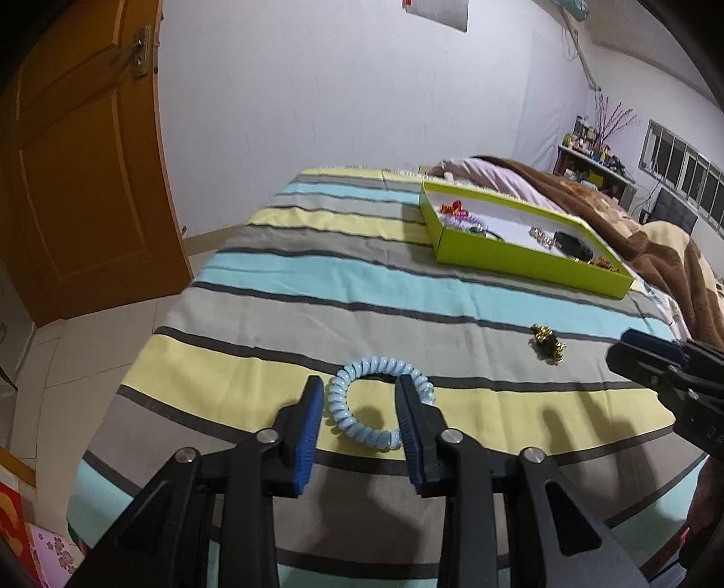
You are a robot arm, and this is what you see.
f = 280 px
Prompt: Please tell me whether the surface at (338,381) or the surface at (518,305) is farther from the camera.
Response: Comparing the surface at (518,305) and the surface at (338,381), the more distant object is the surface at (518,305).

Prompt: What's the z-distance of the surface at (197,125) from the camera?
Response: The distance from the camera to the surface at (197,125) is 31.5 in.

Prompt: Say the depth of the surface at (445,144).
Response: The depth at the surface at (445,144) is 51.0 in.

Prompt: I'm trying to tell which is farther from the camera, the surface at (335,193) or the surface at (330,73).
Response: Looking at the surface at (335,193) and the surface at (330,73), the one further back is the surface at (330,73).

Prompt: I want to know how far the surface at (456,315) is from the camera.
Response: Looking through the camera, the surface at (456,315) is about 7.4 in away.

